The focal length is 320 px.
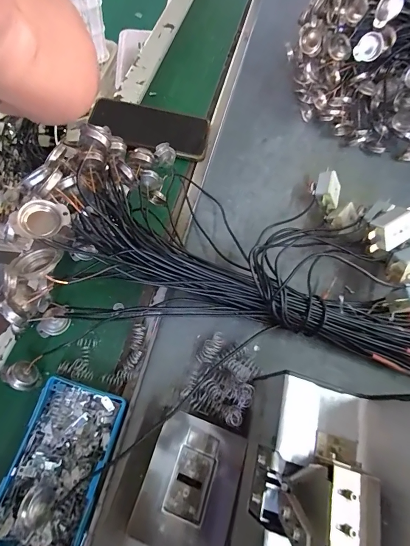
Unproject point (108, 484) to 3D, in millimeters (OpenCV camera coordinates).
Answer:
(-77, 159, 274)

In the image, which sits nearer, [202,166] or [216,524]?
[216,524]

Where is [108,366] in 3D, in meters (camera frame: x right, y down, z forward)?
(-0.097, 0.086, 0.329)

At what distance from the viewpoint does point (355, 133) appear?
43.2cm

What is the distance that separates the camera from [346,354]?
0.337 metres

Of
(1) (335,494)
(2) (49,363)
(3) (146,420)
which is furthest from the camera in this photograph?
(2) (49,363)

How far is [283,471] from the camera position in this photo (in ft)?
0.722

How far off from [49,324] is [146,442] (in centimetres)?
14.3

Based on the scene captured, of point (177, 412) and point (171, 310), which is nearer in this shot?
point (177, 412)

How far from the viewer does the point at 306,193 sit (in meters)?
0.398

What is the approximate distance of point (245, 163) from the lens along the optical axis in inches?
15.59

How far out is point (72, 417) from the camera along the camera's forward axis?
294mm

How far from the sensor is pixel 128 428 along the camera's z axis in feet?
0.930

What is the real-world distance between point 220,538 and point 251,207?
29.0cm

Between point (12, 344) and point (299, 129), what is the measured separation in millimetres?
430

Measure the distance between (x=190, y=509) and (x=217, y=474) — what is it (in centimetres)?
3.0

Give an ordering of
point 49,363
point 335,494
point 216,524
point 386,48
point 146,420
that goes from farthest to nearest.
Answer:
point 386,48
point 49,363
point 146,420
point 216,524
point 335,494

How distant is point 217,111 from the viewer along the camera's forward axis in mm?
443

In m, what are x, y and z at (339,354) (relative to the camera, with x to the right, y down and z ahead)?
(0.129, 0.072, 0.337)

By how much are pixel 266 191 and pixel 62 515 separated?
35.9 cm

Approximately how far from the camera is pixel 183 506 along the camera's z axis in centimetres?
25.6

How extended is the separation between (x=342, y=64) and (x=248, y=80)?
0.447ft

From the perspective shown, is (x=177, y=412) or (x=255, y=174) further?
(x=255, y=174)
